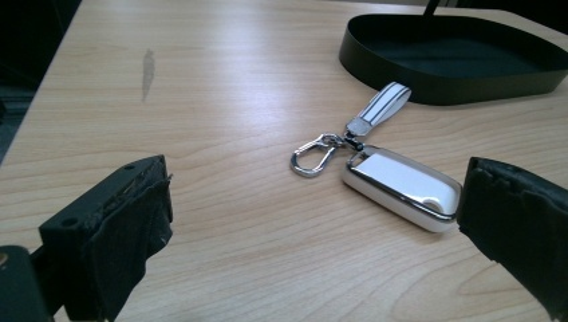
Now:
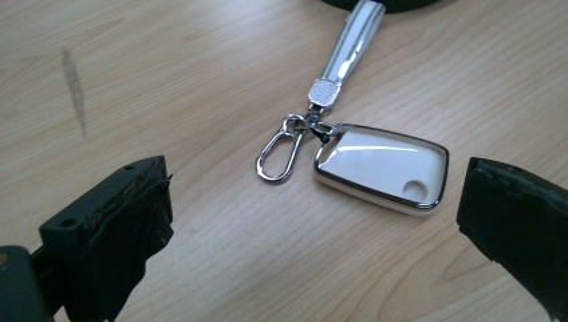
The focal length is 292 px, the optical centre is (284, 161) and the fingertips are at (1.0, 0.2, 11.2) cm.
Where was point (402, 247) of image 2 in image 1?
[418, 255]
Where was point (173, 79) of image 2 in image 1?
[233, 90]
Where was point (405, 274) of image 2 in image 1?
[420, 279]
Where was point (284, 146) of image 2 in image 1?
[317, 155]
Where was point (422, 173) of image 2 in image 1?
[440, 197]
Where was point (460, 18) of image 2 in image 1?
[465, 118]
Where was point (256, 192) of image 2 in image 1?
[286, 178]
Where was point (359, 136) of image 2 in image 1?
[387, 158]
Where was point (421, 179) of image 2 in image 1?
[438, 201]
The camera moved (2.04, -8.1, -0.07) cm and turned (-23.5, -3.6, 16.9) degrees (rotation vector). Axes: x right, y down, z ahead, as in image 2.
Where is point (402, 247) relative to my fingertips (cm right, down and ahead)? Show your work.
Match in image 1: (418, 255)
Lens distortion: small
With the camera's turn undone = (418, 255) rotated by (23.5, 3.6, -16.9) degrees = (443, 89)
Disparity in y = 89 - 247 = -158 px
Pixels from centre = 89 - 161 = -72 px
Depth = (focal length * move down - pixels from centre * move ahead) / disparity = (292 * (-8.1) - (-72) * (-0.07)) / (-158) = (-2365.2 - 5.04) / (-158) = -2370.24 / (-158) = 15.0 cm
Right of the camera = (x - centre x) * depth / focal length = (402 - 284) * 15.0 / 292 = 6.1 cm
Down from the camera = (y - centre y) * depth / focal length = (247 - 161) * 15.0 / 292 = 4.4 cm
From the fingertips = (right, down, depth) - fingertips = (6.1, 4.4, 15.0) - (1.0, 0.2, 11.2) = (5.1, 4.2, 3.8) cm
If I closed now, would that point be between the fingertips? no
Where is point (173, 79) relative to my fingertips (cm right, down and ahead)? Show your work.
Match in image 1: (233, 90)
Lens distortion: small
With the camera's turn undone = (233, 90) rotated by (23.5, 3.6, -16.9) degrees = (202, -35)
Disparity in y = -35 - 79 = -114 px
Pixels from centre = -35 - 161 = -196 px
Depth = (focal length * move down - pixels from centre * move ahead) / disparity = (292 * (-8.1) - (-196) * (-0.07)) / (-114) = (-2365.2 - 13.72) / (-114) = -2378.92 / (-114) = 20.9 cm
Right of the camera = (x - centre x) * depth / focal length = (173 - 284) * 20.9 / 292 = -7.9 cm
Down from the camera = (y - centre y) * depth / focal length = (79 - 161) * 20.9 / 292 = -5.9 cm
From the fingertips = (right, down, depth) - fingertips = (-7.9, -5.9, 20.9) - (1.0, 0.2, 11.2) = (-8.9, -6.1, 9.7) cm
If I closed now, would that point be between the fingertips? no
